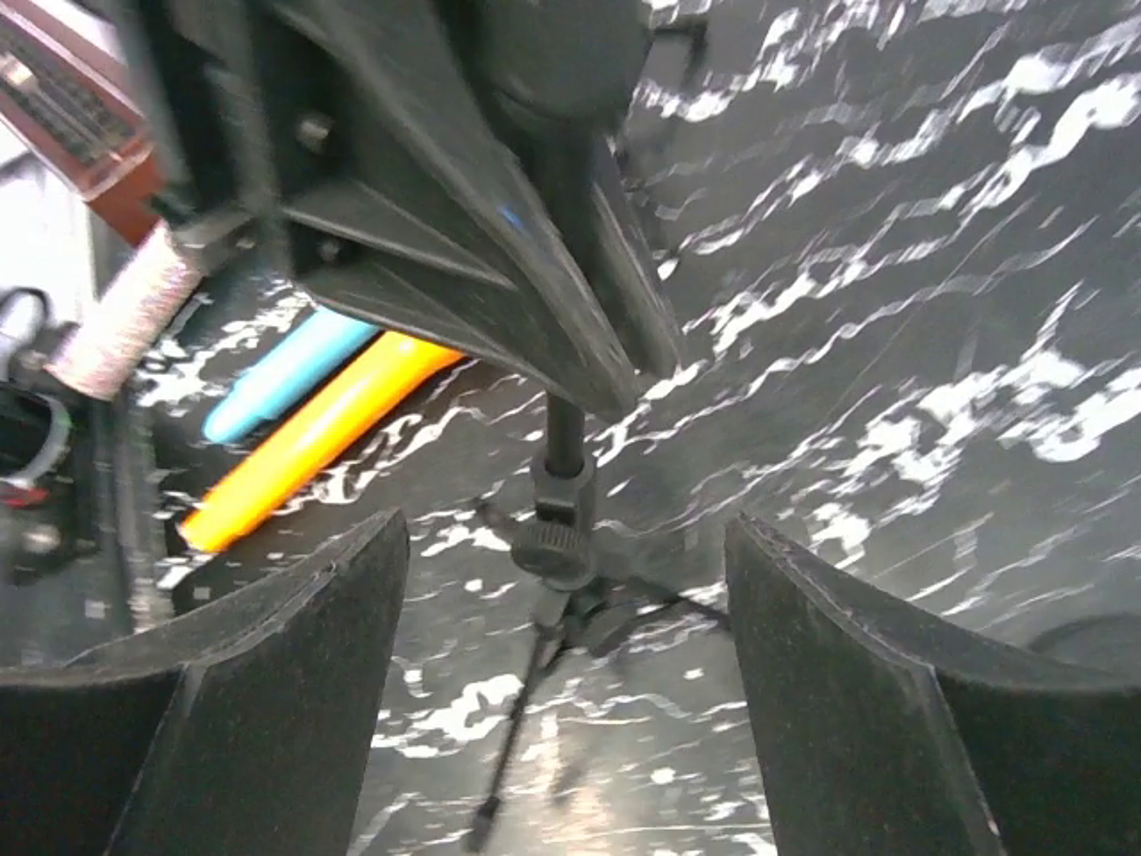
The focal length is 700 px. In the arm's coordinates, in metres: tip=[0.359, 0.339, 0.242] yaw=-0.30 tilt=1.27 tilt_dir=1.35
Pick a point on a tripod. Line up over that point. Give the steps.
Tripod: pixel (562, 535)
Going straight down, the gripper lands at: (679, 641)
Error right in the image ≈ -0.011 m
Error up in the image ≈ 0.010 m
Image right, in the arm's axes = (cos(yaw), sin(yaw)) = (cos(-0.30), sin(-0.30)) = (0.955, -0.296)
Image up, in the arm's axes = (-sin(yaw), cos(yaw)) = (0.296, 0.955)
Move = error right × image right + error up × image up = -0.011 × (0.955, -0.296) + 0.010 × (0.296, 0.955) = (-0.008, 0.013) m
New position = tip + move = (0.359, 0.339) + (-0.008, 0.013) = (0.351, 0.352) m
Length of the move = √((-0.008)² + 0.013²) = 0.015 m
Lined up before the move (within 0.02 m)? 0.015 < 0.02, so yes
